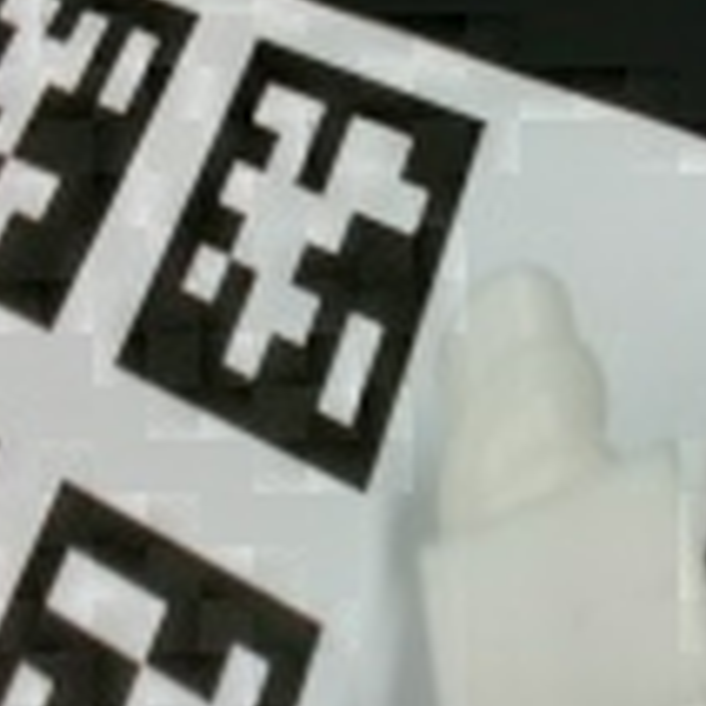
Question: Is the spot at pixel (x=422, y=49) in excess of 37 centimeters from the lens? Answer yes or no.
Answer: No

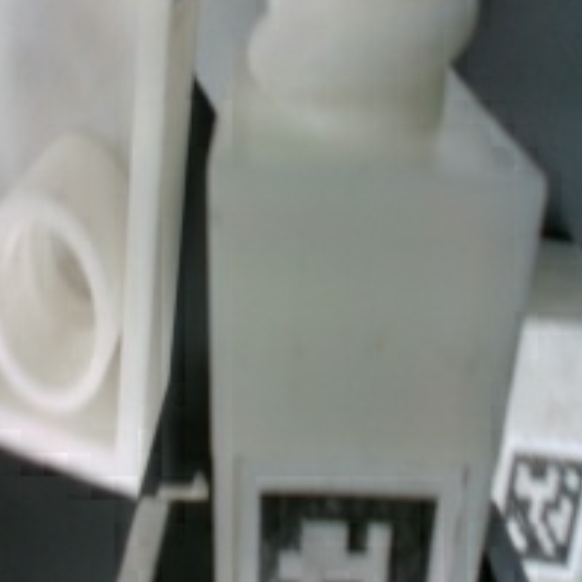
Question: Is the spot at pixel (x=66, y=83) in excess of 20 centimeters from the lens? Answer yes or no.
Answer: No

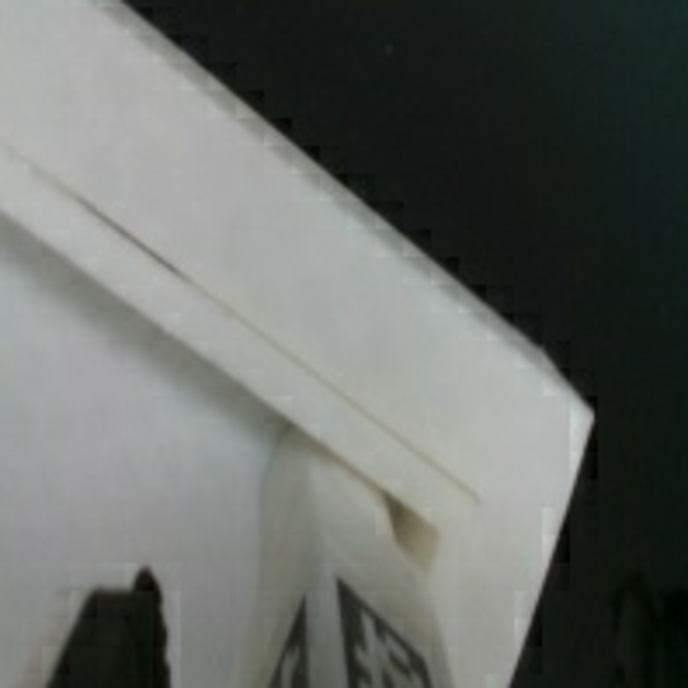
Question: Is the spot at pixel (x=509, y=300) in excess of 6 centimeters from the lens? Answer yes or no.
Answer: Yes

